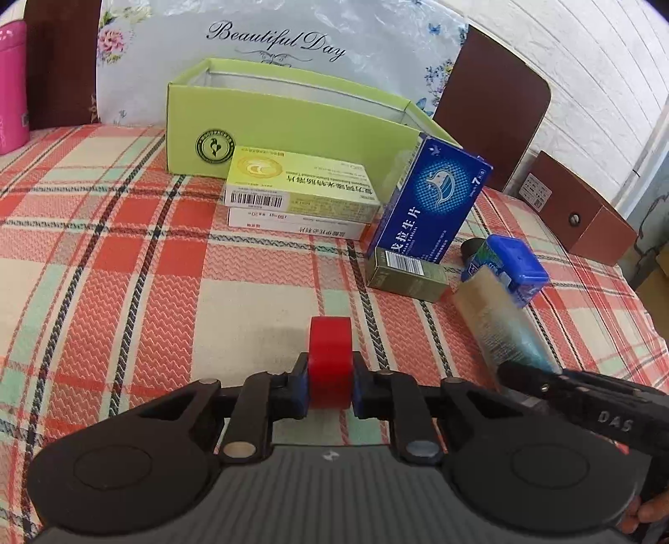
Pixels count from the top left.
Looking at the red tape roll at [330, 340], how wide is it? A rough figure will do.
0.02 m
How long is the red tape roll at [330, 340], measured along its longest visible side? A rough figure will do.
0.04 m
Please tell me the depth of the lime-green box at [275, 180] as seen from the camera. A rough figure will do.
0.22 m
